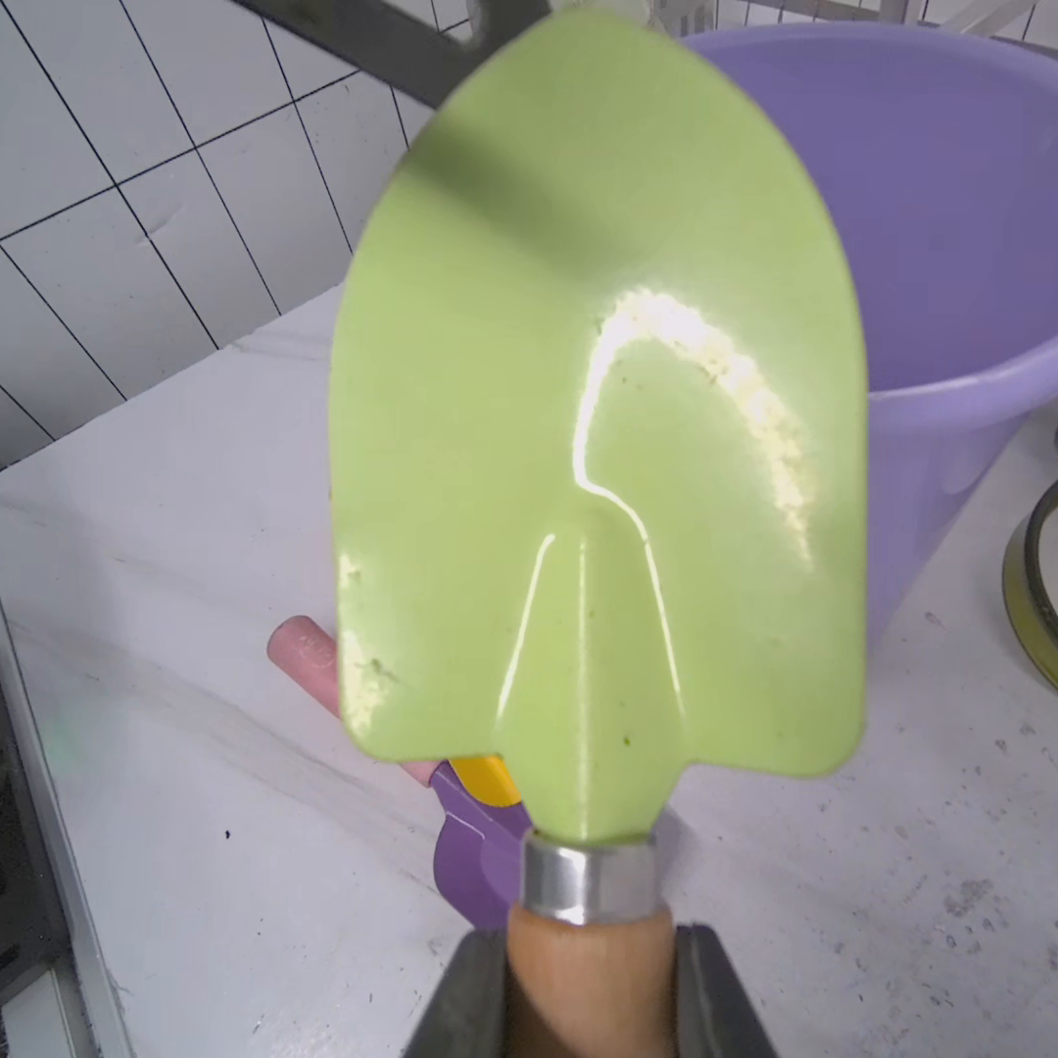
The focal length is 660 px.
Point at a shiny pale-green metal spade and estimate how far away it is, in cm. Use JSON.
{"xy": [599, 381], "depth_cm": 8.6}
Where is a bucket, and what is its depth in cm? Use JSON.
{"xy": [1003, 189], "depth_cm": 23.4}
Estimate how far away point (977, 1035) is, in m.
0.224
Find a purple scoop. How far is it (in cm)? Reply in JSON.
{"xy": [481, 839], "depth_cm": 27.6}
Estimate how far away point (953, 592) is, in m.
0.316
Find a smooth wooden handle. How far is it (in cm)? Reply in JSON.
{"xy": [592, 977], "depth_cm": 7.6}
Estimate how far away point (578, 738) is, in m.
0.083
